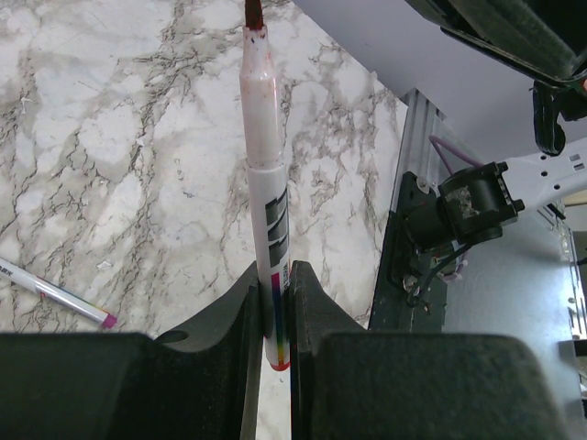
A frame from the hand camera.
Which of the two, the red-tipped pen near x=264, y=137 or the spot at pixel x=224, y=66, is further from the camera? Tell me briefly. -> The spot at pixel x=224, y=66.
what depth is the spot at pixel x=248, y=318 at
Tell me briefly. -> The spot at pixel x=248, y=318 sits about 89 millimeters away.
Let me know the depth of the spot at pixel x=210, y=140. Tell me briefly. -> 382 millimeters, roughly.
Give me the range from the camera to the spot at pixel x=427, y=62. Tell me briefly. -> Maybe 621 millimeters.
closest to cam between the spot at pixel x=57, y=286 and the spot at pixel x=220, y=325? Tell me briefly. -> The spot at pixel x=220, y=325 is the nearer one.
